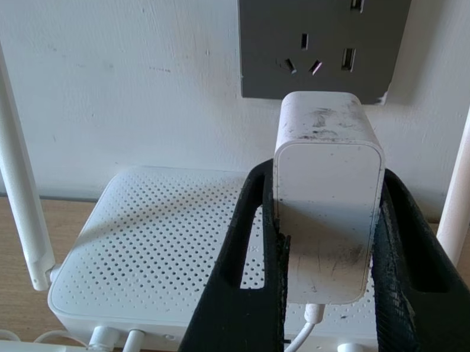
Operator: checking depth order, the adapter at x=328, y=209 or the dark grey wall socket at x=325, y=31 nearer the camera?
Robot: adapter
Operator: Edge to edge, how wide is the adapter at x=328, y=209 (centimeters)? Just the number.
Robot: 2.9
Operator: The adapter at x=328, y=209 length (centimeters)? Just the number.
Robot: 7.0
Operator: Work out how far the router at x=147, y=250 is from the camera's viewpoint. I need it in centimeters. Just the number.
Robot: 24.4
